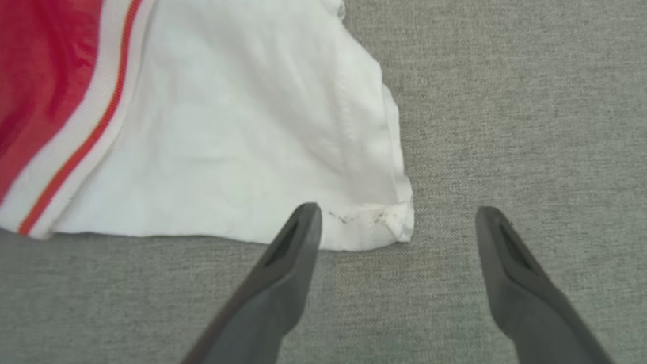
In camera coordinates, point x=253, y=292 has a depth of 0.079 metres.
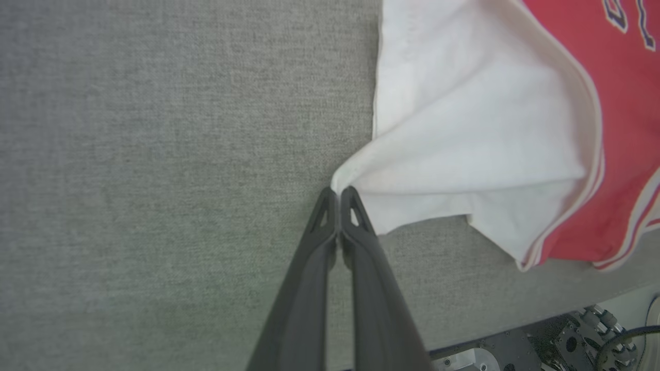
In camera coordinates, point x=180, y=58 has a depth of 0.091 metres.
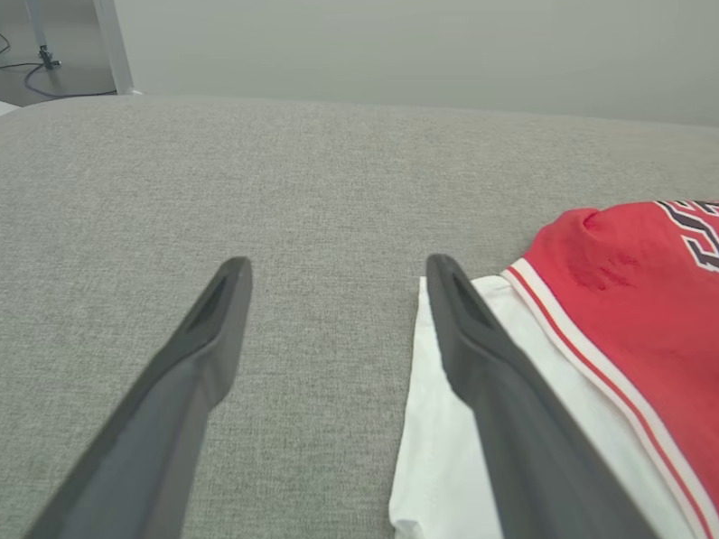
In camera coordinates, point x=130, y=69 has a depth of 0.568 metres.
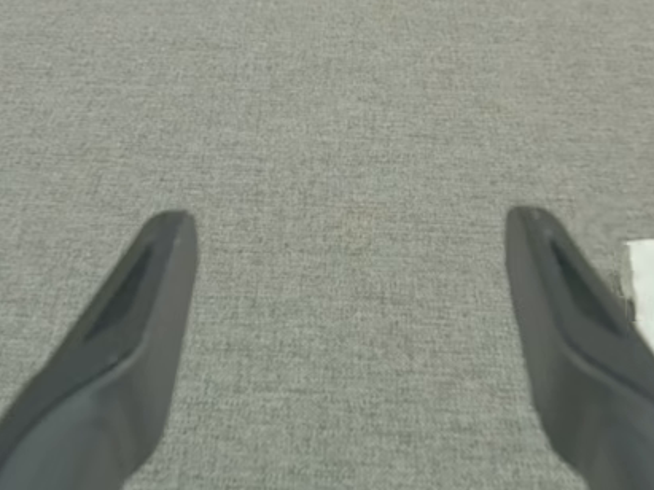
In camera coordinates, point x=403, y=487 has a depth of 0.176 metres.
